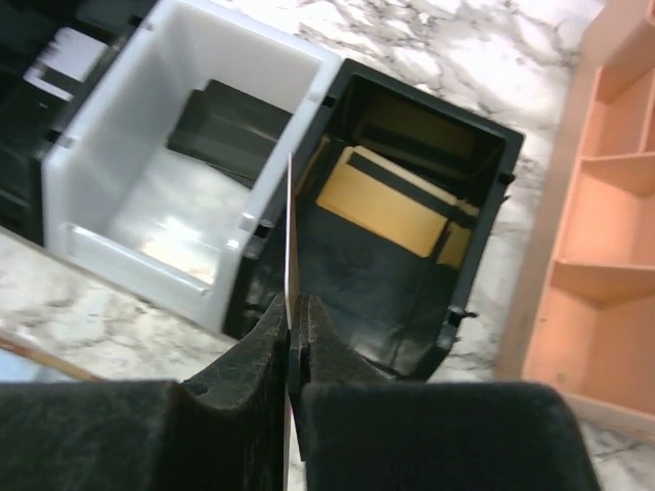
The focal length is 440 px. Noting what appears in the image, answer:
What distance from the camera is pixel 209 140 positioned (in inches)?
12.80

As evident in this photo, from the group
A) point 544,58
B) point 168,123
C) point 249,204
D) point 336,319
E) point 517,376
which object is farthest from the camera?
point 544,58

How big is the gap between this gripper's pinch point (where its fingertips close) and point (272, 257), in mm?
103

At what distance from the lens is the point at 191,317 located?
268 millimetres

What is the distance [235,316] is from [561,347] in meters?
0.223

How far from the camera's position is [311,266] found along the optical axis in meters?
0.312

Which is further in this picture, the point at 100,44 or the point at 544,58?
the point at 544,58

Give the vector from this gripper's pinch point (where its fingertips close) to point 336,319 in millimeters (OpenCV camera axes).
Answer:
(16, 31, 154)

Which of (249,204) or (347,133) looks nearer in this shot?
(249,204)

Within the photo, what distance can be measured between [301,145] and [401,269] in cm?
11.8

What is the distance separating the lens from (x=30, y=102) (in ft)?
1.077

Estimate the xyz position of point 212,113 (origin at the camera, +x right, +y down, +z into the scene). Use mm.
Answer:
(-87, -99, 331)

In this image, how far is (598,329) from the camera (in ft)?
1.014

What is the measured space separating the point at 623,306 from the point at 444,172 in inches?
5.81

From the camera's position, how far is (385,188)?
13.05 inches

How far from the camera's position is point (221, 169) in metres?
0.323

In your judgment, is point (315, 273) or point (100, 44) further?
point (100, 44)

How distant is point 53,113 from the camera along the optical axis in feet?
1.073

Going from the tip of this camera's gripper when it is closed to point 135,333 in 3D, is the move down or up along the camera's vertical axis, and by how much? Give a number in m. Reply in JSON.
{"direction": "down", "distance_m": 0.040}

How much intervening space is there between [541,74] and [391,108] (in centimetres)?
17.9

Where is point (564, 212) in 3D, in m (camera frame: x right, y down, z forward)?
(0.157, -0.022, 0.297)

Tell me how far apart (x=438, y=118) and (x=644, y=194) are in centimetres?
16.6

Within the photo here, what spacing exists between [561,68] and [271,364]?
0.403 metres

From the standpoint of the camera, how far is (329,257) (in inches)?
12.40

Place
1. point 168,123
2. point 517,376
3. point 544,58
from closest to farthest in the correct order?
point 517,376 → point 168,123 → point 544,58

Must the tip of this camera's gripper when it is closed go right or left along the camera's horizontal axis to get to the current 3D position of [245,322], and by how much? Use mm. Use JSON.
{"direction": "left", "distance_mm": 38}

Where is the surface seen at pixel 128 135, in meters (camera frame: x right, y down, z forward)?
(-0.129, -0.071, 0.283)
